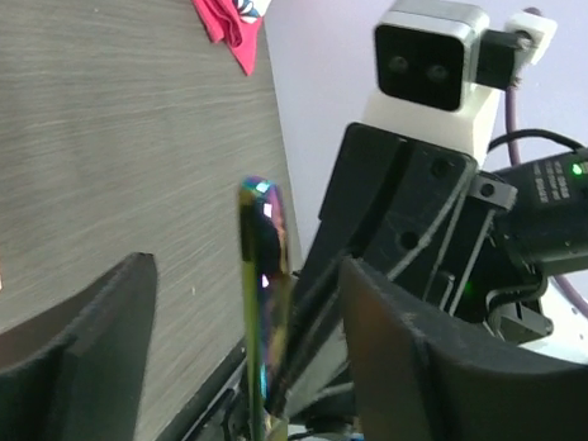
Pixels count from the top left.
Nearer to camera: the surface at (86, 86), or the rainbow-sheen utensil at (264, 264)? The rainbow-sheen utensil at (264, 264)
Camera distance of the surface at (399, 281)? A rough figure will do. 22 centimeters
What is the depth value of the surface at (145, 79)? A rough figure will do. 46 centimeters
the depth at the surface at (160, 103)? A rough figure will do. 48 centimeters
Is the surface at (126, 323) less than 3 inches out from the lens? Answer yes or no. No
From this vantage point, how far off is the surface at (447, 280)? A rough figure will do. 22 centimeters
